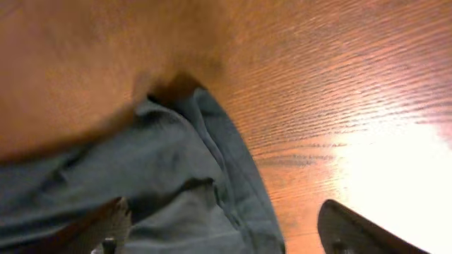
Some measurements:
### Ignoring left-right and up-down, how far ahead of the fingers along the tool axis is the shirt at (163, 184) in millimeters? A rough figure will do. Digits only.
94

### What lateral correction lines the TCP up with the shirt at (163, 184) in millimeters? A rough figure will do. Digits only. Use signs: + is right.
-55

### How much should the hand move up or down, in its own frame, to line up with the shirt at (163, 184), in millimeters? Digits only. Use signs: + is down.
63

